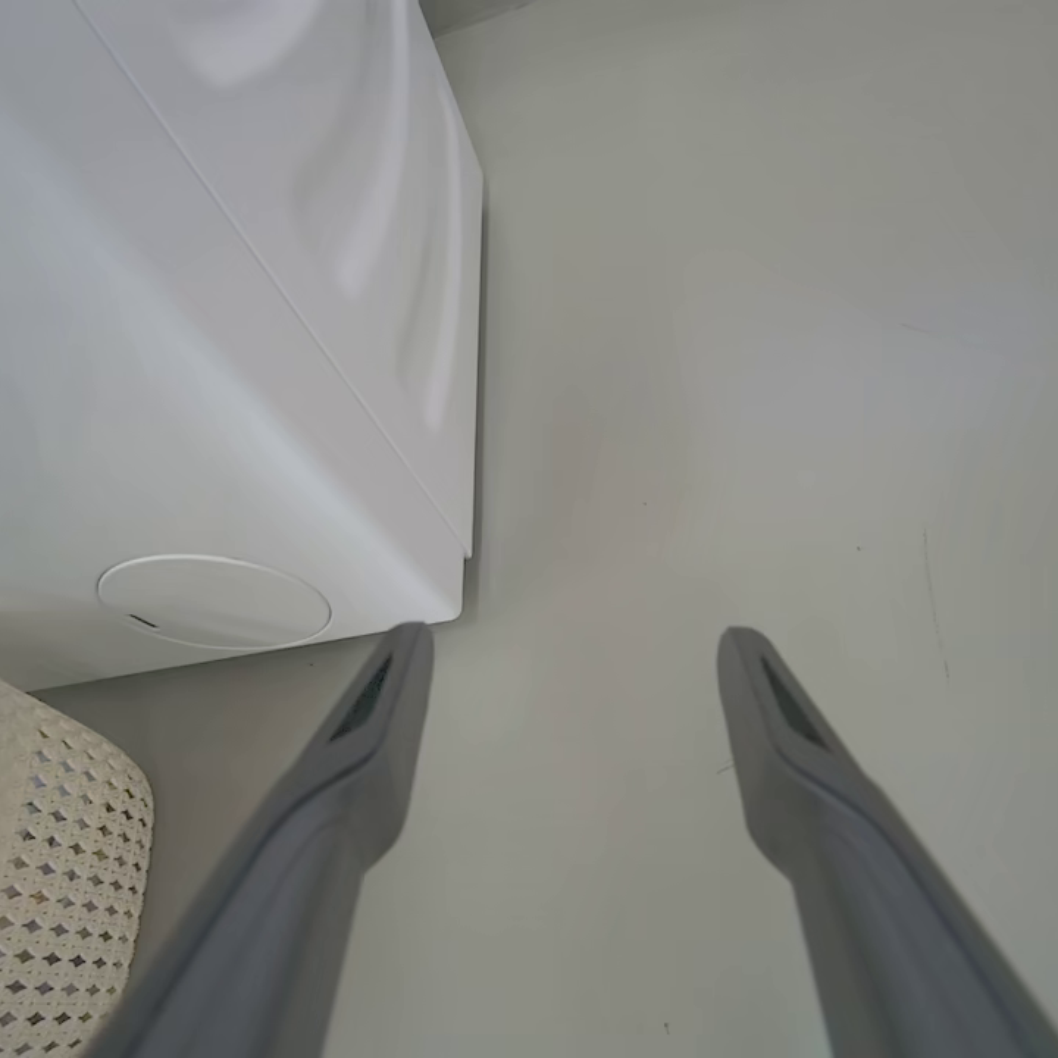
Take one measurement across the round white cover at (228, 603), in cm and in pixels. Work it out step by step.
Actual span ≈ 10.8 cm
Endpoints: (97, 587), (331, 617)
Span in pixels = √((331 − 97)² + (617 − 587)²) = 236 px
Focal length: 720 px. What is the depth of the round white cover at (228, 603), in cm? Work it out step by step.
Depth = focal length × actual span / span in pixels = 720 × 10.8 / 236 = 32.9 cm
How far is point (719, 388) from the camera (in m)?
0.430
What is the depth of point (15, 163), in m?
0.165
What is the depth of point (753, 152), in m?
0.535
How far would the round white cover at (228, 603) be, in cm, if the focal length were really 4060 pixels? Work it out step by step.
Depth = focal length × actual span / span in pixels = 4060 × 10.8 / 236 = 185.8 cm
